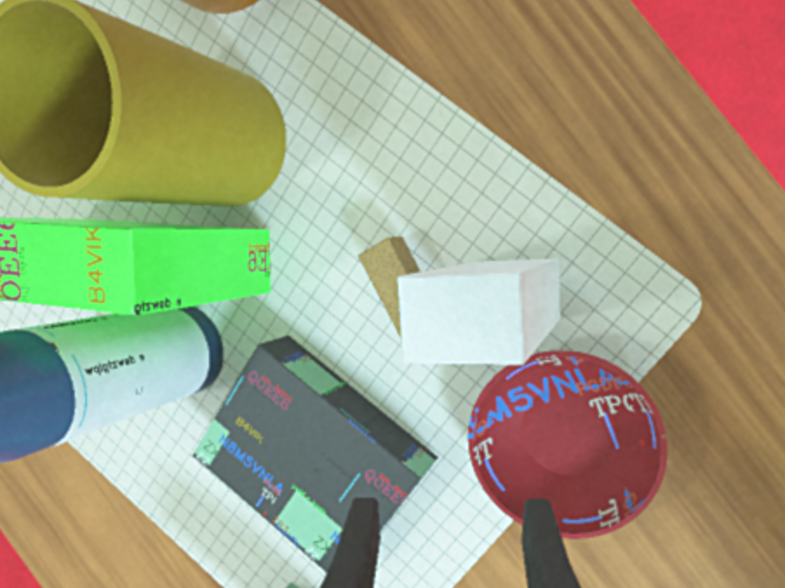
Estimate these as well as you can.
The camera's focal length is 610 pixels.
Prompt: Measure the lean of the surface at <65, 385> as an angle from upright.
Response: 0°

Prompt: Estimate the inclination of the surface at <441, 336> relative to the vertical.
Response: 90°

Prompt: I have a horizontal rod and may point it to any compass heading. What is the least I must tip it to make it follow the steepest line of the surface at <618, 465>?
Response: 37°

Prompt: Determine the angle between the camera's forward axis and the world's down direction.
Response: 22°

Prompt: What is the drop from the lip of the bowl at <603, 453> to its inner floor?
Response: 2.6 centimeters

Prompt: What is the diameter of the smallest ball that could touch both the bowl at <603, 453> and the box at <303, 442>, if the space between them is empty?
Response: 2.9 centimeters

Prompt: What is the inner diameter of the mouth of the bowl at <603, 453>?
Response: 9.4 centimeters

